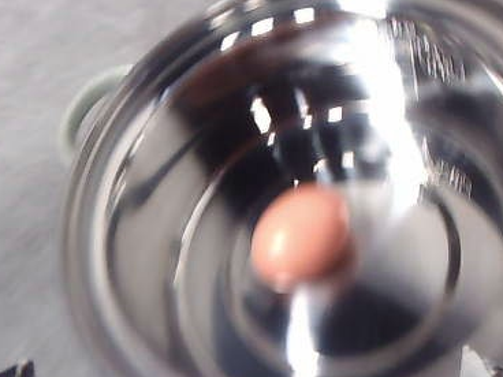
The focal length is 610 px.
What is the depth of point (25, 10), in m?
0.603
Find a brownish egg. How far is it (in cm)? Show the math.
Position in the image: (302, 232)
Edge pixels: (252, 259), (346, 212)
Apparent span = √((346 - 252)² + (259 - 212)²) = 105 px
Real span ≈ 5.4 cm
Distance = focal length · real span / apparent span = 610 · 5.4 / 105 = 31.4 cm
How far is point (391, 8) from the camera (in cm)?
28.4
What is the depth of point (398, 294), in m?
0.346
